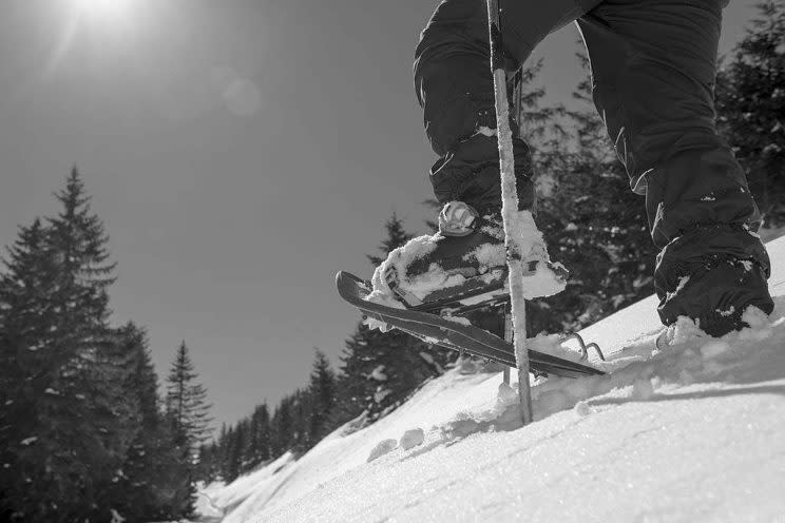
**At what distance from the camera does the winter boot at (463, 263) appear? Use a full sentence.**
The camera sees the winter boot at (463, 263) at a depth of 40.6 inches.

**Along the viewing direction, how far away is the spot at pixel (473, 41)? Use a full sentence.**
The spot at pixel (473, 41) is at a depth of 44.5 inches.

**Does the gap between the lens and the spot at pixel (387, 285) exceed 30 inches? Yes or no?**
yes

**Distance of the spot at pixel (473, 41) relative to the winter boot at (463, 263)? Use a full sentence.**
Measured in 3D, the distance from the winter boot at (463, 263) to the spot at pixel (473, 41) is 16.4 inches.

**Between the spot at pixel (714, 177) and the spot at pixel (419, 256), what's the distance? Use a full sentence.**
The distance of the spot at pixel (714, 177) from the spot at pixel (419, 256) is about 19.2 inches.

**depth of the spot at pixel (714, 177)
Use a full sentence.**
The spot at pixel (714, 177) appears at a camera distance of 38.2 inches.

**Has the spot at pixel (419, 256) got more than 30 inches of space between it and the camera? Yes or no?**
yes

